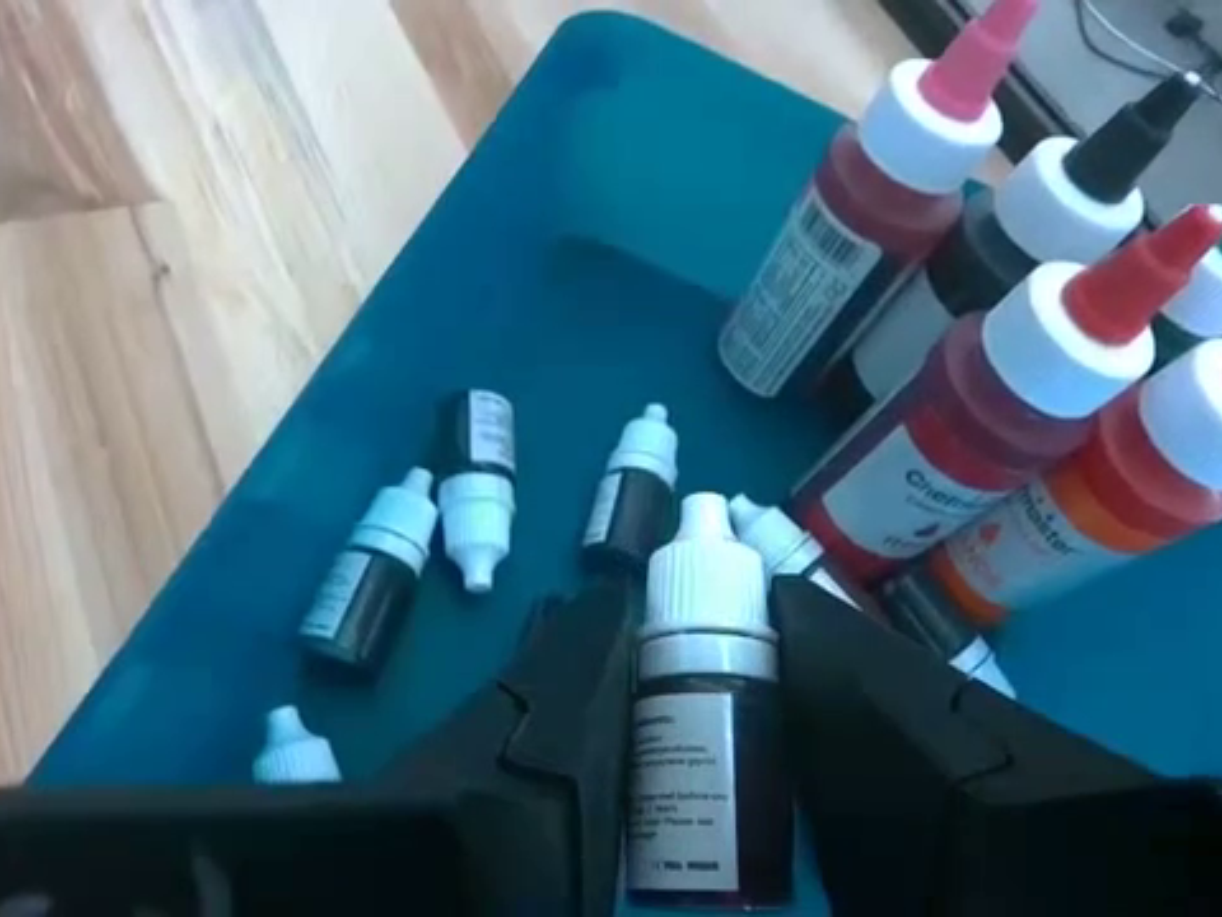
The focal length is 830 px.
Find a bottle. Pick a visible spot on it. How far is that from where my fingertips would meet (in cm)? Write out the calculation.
Where the fingertips would meet: at (700, 605), depth ≈ 10.9 cm
Bottle: at (877, 207), depth ≈ 18.4 cm
Ahead = object depth − fingertip depth = 18.4 − 10.9 = 7.5 cm
Right of the fingertips ≈ 4.7 cm
Down from the fingertips ≈ -7.6 cm
Straight-line distance = √(ahead² + right² + down²) = √(7.5² + 4.7² + (-7.6)²) = 11.7 cm
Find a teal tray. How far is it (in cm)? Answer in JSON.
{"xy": [571, 271], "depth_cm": 25.0}
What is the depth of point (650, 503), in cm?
20.0
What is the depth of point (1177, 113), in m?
0.158
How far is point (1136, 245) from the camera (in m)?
0.138
